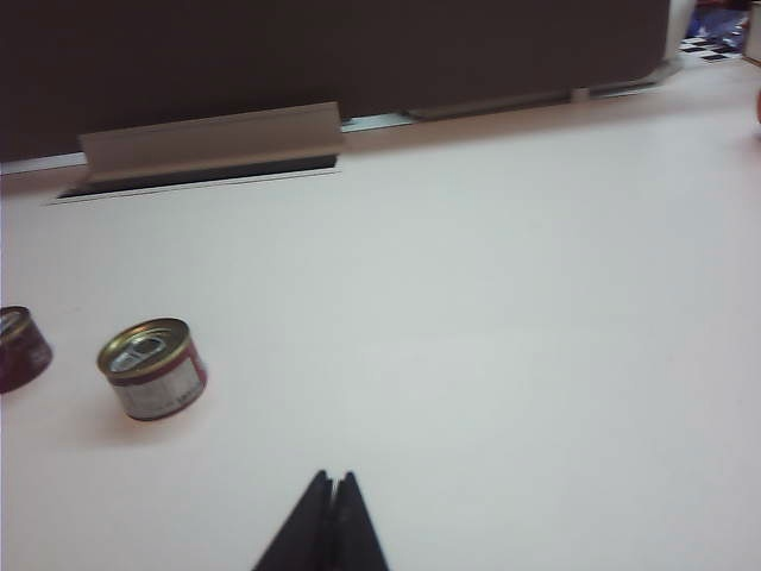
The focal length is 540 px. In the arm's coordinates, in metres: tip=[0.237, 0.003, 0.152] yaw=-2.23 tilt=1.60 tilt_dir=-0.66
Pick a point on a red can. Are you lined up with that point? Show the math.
Red can: at (21, 345)
Going straight down, the gripper lands: below the picture
Gap right in the picture ≈ -0.261 m
Gap up in the picture ≈ 0.231 m
Picture right, in the arm's axes = (cos(yaw), sin(yaw)) = (cos(-2.23), sin(-2.23)) = (-0.612, -0.790)
Picture up, in the arm's axes = (-sin(yaw), cos(yaw)) = (0.790, -0.612)
Move = gap right × picture right + gap up × picture up = -0.261 × (-0.612, -0.790) + 0.231 × (0.790, -0.612) = (0.342, 0.065) m
New position = tip + move = (0.237, 0.003) + (0.342, 0.065) = (0.579, 0.068) m
Length of the move = √(0.342² + 0.065²) = 0.348 m
Lined up (within 0.02 m)? 0.348 ≥ 0.02, so no
